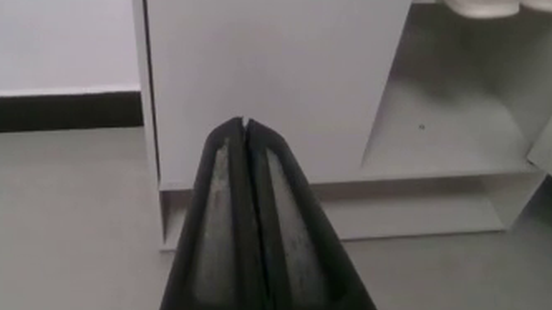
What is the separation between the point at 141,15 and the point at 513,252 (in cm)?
59.6

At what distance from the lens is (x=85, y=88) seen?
752 mm

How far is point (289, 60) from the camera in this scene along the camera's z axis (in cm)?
49.2

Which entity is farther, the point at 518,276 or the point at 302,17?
the point at 518,276

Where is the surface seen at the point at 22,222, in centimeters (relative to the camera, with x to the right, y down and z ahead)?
(-33.9, 9.1, 67.7)

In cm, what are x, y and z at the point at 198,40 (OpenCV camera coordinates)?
(-6.8, -9.8, 45.6)

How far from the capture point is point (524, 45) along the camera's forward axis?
0.682 meters

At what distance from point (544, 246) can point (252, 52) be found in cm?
53.5

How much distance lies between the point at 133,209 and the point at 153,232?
0.047m

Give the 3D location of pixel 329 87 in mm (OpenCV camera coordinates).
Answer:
(47, -65, 524)

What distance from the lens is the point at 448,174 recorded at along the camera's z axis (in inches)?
25.74

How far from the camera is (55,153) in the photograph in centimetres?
75.8

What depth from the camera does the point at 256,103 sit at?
52.0 centimetres

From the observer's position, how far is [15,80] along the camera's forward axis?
72.0cm

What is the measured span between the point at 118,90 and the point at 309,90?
1.171 feet

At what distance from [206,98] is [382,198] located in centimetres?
35.0

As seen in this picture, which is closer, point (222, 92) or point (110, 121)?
point (222, 92)

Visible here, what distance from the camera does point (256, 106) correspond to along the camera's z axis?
52.3 centimetres

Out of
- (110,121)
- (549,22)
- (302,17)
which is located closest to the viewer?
(302,17)

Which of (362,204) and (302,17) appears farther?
(362,204)

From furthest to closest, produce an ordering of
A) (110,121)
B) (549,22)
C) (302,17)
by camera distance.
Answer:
(110,121), (549,22), (302,17)

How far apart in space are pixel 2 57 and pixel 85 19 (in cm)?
13.1

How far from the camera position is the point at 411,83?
0.745 metres
